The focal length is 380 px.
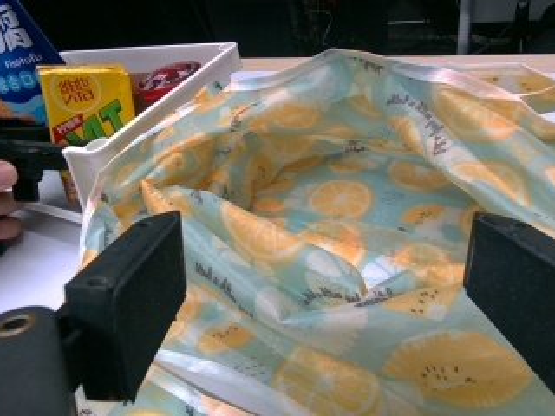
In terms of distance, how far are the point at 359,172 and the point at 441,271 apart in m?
0.162

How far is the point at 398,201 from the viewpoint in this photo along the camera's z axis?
273 millimetres

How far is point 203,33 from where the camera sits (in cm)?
155.4

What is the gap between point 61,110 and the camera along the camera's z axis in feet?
0.974

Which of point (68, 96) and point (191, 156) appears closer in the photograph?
point (191, 156)

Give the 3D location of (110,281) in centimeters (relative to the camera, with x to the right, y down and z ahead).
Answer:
(-2.9, 1.3, 6.6)

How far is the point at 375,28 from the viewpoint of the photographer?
1.637 meters

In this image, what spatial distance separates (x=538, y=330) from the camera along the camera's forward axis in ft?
0.234

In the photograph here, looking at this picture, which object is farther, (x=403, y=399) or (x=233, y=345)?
(x=233, y=345)

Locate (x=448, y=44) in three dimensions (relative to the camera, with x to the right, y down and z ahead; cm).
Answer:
(86.3, -82.8, 186.1)

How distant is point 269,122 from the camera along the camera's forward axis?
24.5 cm

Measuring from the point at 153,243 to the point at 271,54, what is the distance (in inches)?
68.17

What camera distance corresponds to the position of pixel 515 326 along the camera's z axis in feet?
0.255

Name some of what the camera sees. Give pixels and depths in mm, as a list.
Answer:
- fabric [340,182]: 300 mm
- carton [87,99]: 299 mm

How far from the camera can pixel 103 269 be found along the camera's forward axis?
0.070m

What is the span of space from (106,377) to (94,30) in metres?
1.626

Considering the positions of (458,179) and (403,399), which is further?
(458,179)

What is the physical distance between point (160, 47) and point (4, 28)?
0.457 ft
